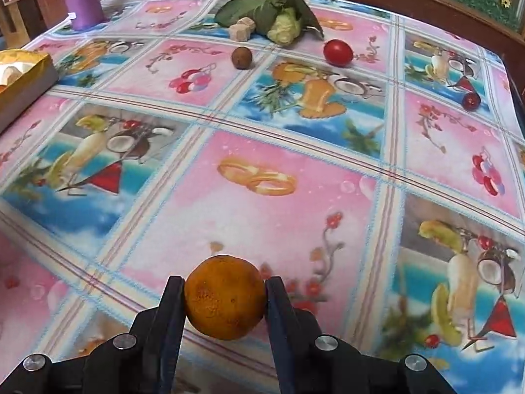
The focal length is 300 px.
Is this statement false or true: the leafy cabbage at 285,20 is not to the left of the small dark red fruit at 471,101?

false

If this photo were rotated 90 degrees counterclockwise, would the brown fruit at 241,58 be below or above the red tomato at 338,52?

below

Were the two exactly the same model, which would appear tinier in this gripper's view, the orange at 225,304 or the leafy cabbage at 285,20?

the leafy cabbage

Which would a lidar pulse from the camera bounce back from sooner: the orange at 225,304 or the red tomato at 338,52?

the orange

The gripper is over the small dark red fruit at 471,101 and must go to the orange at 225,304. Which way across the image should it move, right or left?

left

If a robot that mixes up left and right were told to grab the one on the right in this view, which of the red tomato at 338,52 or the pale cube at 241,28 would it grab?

the pale cube

